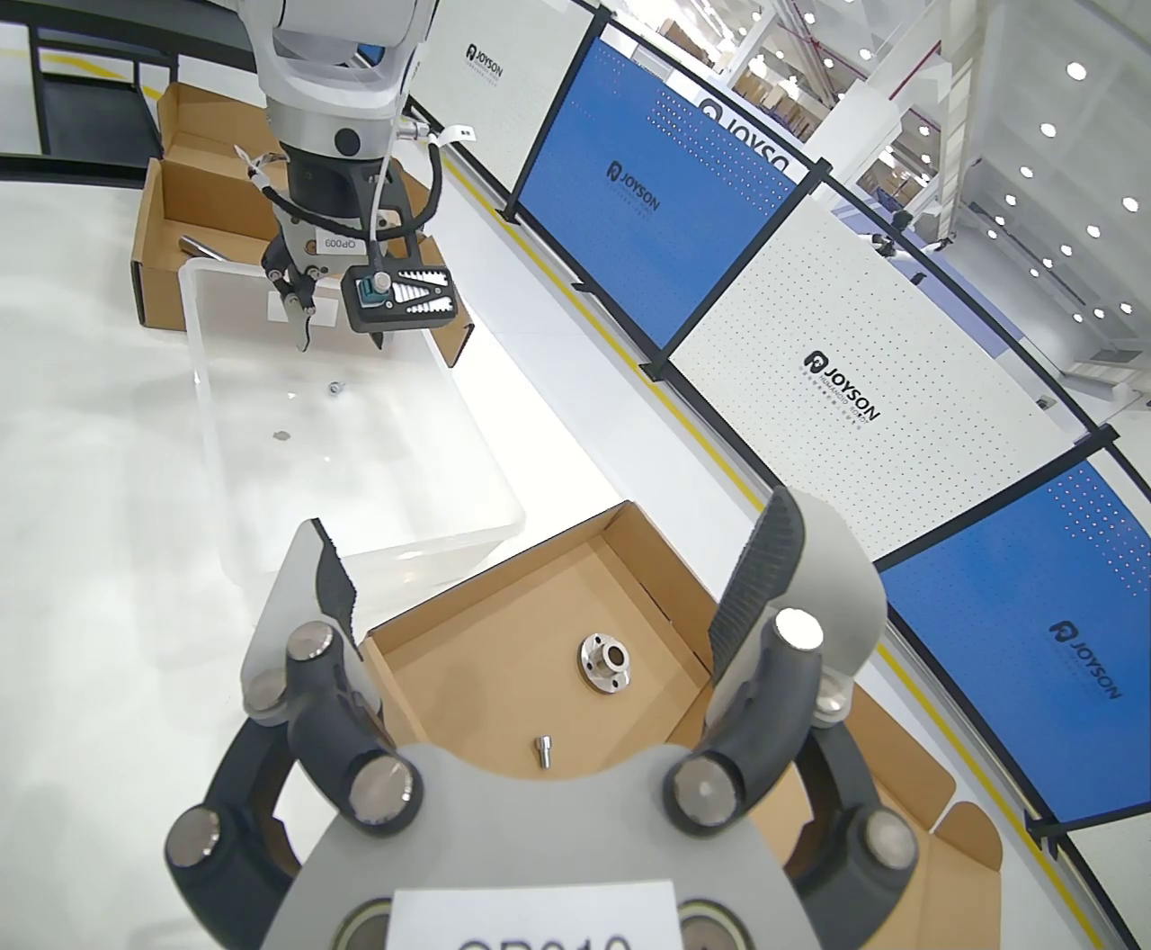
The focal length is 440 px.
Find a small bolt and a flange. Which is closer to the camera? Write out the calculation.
Small bolt: at (546, 750), depth ~ 31.3 cm
Flange: at (604, 662), depth ~ 37.2 cm
Comparison: 31.3 < 37.2
Closer: small bolt
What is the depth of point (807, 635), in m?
0.07
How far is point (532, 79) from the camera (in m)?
1.47
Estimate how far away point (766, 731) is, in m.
0.06
